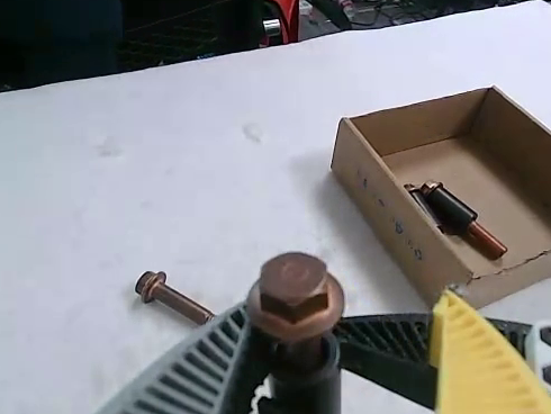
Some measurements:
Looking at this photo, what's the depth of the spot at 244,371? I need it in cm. It's about 9.7cm away.
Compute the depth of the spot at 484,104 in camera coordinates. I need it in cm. About 43.1cm.
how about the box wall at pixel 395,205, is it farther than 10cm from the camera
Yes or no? yes
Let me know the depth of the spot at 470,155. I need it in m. I'd say 0.431m.
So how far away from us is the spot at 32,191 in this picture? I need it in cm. Depth: 36.8cm.
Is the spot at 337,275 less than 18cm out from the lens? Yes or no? no
